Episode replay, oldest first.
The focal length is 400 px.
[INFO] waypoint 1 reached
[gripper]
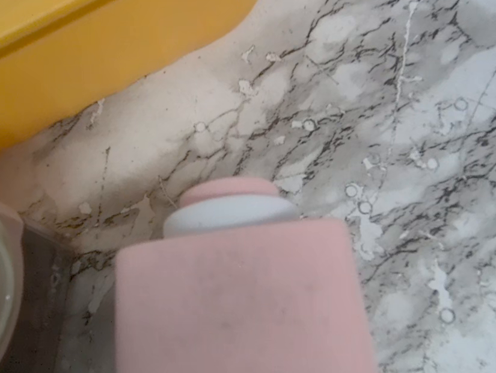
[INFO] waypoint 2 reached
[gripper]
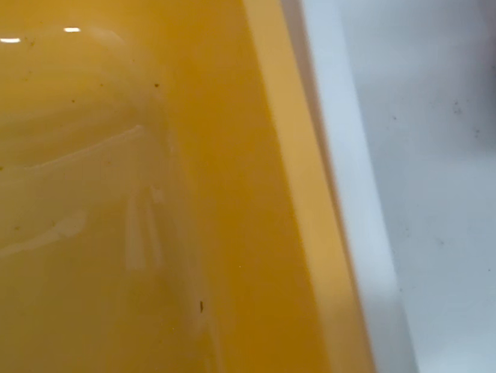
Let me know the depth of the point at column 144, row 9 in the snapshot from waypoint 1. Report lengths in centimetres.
13.0cm from the camera.

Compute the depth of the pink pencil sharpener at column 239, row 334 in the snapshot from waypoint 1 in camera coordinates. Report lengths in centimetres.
Estimated at 7.4cm.

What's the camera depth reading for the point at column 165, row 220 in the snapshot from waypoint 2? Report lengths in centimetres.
Close to 13.2cm.

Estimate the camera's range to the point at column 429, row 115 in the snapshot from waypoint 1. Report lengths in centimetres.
Around 17.2cm.

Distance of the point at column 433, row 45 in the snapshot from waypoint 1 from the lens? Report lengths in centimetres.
Depth: 18.2cm.

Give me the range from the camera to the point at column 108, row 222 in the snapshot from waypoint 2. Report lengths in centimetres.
I'd estimate 12.8cm.

